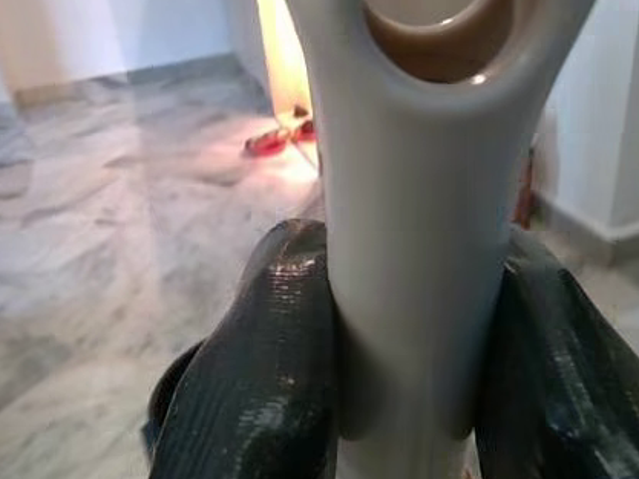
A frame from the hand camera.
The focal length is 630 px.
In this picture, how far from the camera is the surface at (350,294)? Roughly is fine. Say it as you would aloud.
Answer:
seven centimetres
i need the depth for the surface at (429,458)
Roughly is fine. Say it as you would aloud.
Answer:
nine centimetres
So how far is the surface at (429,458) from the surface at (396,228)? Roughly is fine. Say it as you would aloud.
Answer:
four centimetres
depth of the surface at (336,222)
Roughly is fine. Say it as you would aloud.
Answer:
seven centimetres
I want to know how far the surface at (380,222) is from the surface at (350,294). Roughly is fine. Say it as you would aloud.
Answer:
one centimetre
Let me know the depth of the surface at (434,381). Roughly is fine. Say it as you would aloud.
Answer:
seven centimetres
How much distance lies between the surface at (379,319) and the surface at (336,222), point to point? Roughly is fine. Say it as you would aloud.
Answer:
one centimetre
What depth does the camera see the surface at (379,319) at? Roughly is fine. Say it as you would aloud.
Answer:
seven centimetres
